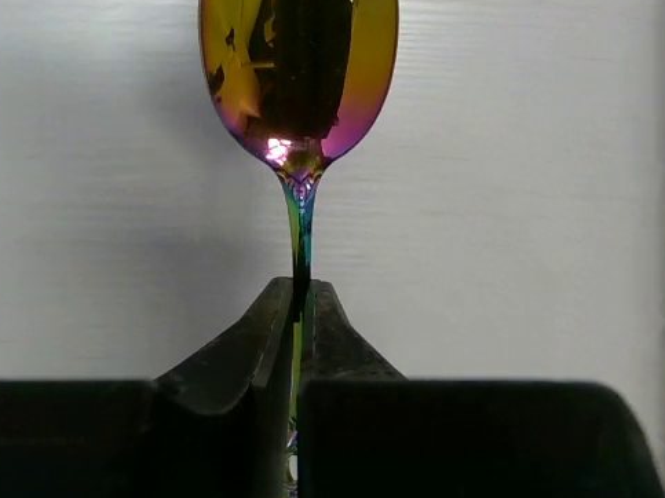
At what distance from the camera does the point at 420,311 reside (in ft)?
0.77

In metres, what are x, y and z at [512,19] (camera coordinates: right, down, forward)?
(0.068, -0.086, 0.201)

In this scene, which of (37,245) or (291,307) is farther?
(37,245)

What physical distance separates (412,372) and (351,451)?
0.22 meters

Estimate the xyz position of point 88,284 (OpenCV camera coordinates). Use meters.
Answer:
(-0.090, 0.013, 0.198)

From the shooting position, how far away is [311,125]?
0.12 meters

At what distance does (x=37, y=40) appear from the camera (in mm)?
168

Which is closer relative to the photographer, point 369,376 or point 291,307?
point 369,376

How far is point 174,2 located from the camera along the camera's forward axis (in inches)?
6.81

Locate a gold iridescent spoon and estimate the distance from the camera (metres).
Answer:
[300, 28], 0.109 metres

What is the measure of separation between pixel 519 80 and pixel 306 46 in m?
0.13

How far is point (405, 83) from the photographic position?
0.655 feet

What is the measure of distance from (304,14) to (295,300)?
0.07 meters

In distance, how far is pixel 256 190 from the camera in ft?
0.66

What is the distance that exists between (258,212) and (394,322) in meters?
0.08

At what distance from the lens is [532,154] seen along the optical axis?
0.726 ft

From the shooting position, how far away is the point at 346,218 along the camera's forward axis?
0.21 metres

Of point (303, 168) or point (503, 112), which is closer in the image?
point (303, 168)
